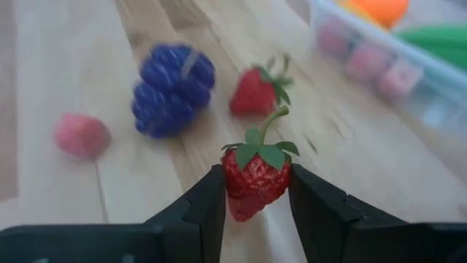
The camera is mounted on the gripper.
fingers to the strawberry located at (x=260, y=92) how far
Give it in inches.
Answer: 2.8 inches.
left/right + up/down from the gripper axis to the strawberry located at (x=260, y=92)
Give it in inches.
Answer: Right by 0.3 inches; up by 1.0 inches.
